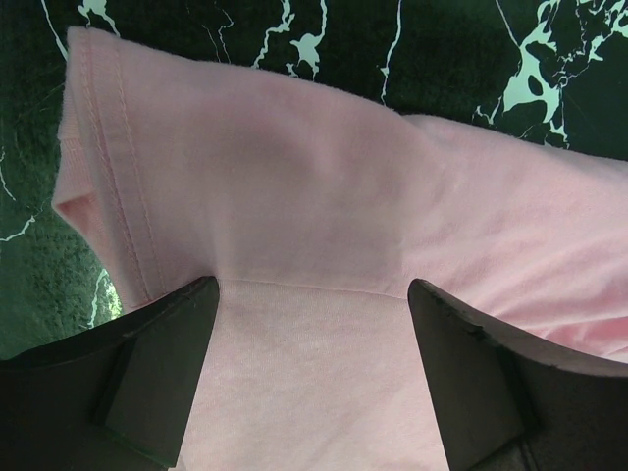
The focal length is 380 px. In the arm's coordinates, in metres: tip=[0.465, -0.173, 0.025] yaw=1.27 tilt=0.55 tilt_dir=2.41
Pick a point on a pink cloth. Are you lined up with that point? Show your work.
Pink cloth: at (285, 186)
Where the gripper would land: (306, 280)
Offset right in the image ≈ -0.008 m
Offset up in the image ≈ 0.039 m
Image right, in the arm's axes = (cos(yaw), sin(yaw)) = (cos(1.27), sin(1.27)) = (0.296, 0.955)
Image up, in the arm's axes = (-sin(yaw), cos(yaw)) = (-0.955, 0.296)
Move = offset right × image right + offset up × image up = -0.008 × (0.296, 0.955) + 0.039 × (-0.955, 0.296) = (-0.040, 0.004) m
Target = tip + move = (0.465, -0.173) + (-0.040, 0.004) = (0.425, -0.169) m
Length of the move = √((-0.040)² + 0.004²) = 0.040 m
Lined up (within 0.02 m)? 0.040 ≥ 0.02, so no
